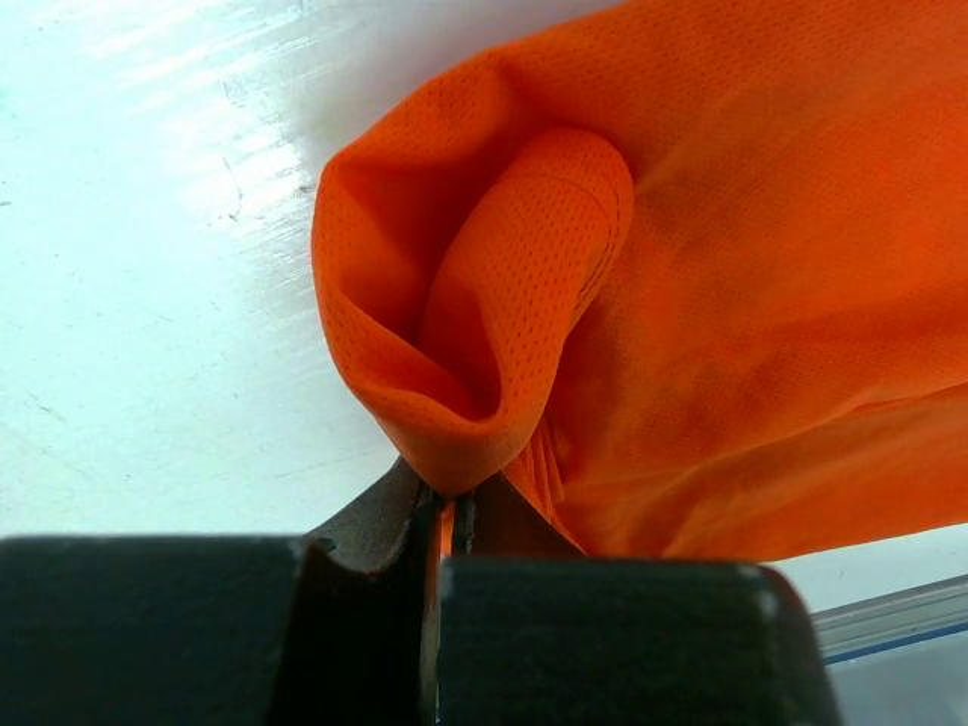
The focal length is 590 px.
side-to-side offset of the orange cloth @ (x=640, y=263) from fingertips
right by 4.1 centimeters

